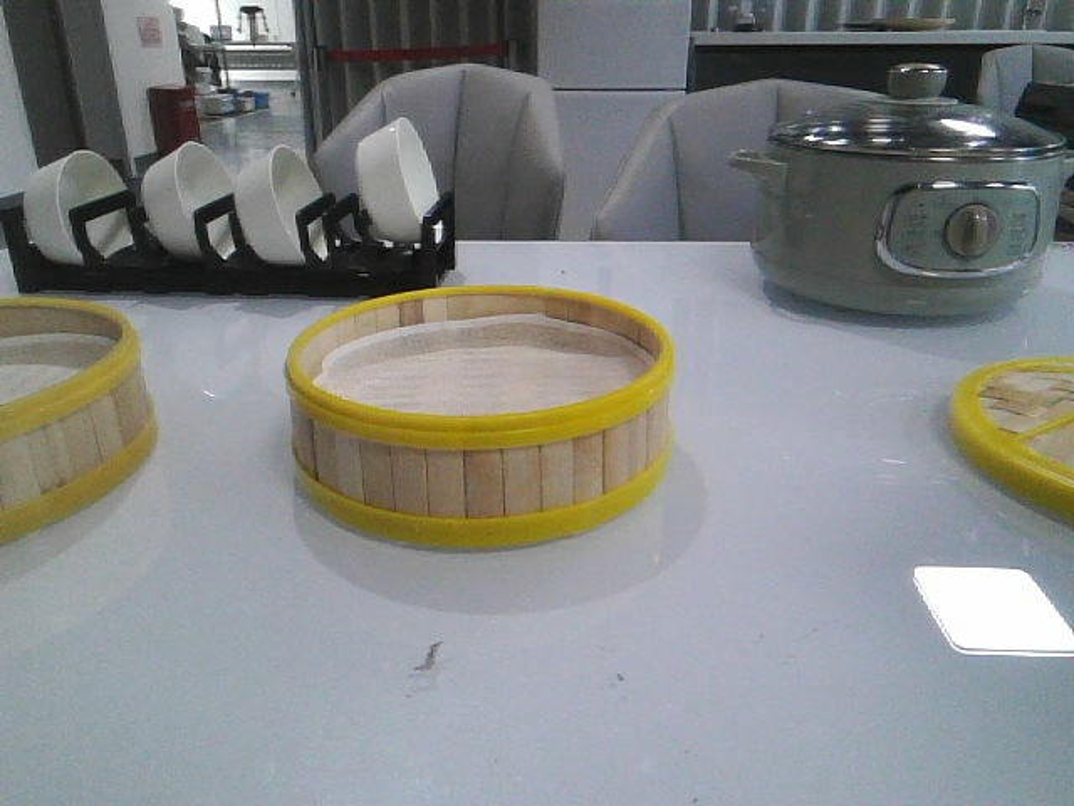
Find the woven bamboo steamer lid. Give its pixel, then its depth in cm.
(1004, 452), 44.9 cm
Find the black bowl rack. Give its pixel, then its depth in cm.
(109, 252), 84.8 cm
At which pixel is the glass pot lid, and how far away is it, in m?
(917, 116), 0.698 m
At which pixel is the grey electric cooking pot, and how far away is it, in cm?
(910, 237), 63.6 cm
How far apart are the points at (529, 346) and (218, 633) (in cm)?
29.0
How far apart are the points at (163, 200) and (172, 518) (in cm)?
43.4
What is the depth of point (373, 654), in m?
0.340
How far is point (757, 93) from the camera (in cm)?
112.6
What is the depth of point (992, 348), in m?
0.656
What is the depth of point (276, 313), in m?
0.743
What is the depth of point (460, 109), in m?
1.588
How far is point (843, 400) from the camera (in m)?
0.562
